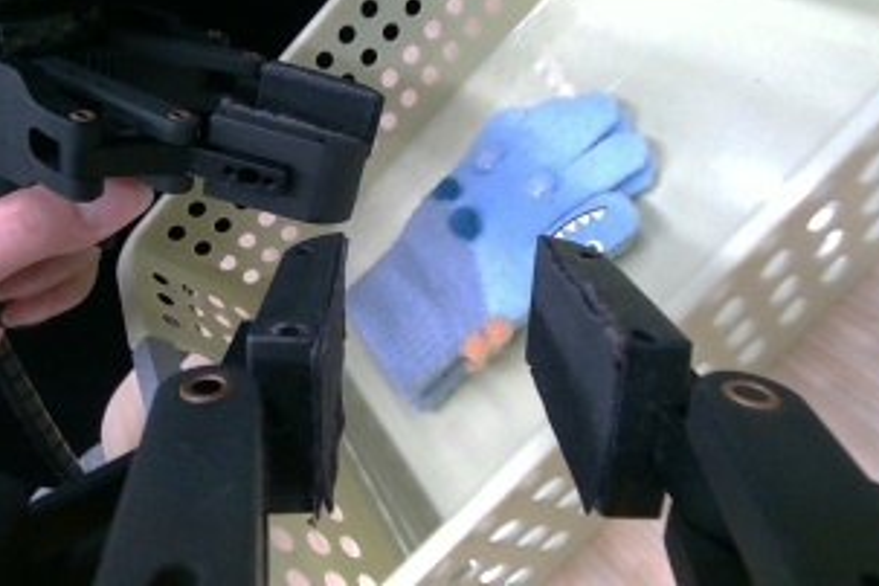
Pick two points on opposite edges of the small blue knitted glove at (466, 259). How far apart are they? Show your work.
Real size ≈ 12.9 cm
Edges: (366, 345), (625, 126)
Apparent size = √((625 − 366)² + (345 − 126)²) = 339 px
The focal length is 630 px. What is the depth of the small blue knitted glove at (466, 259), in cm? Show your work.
Depth = focal length × real size / apparent size = 630 × 12.9 / 339 = 24.0 cm
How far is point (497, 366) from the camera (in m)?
0.238
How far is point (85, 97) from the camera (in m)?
0.155
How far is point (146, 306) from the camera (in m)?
0.258
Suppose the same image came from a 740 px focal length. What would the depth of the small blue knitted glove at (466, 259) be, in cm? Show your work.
Depth = focal length × real size / apparent size = 740 × 12.9 / 339 = 28.2 cm
